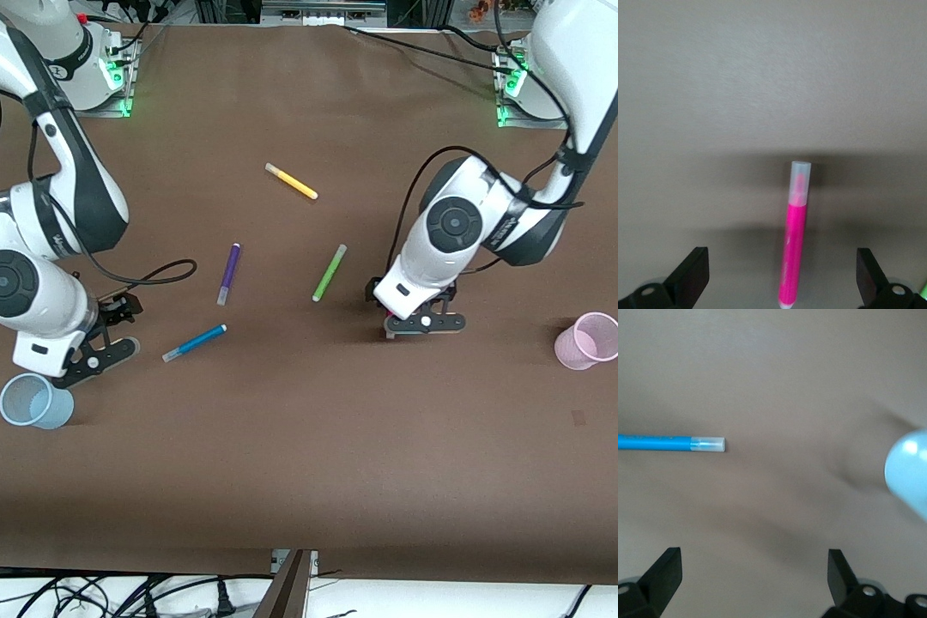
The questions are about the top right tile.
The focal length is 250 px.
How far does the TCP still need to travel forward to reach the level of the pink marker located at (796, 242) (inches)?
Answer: 1.8 in.
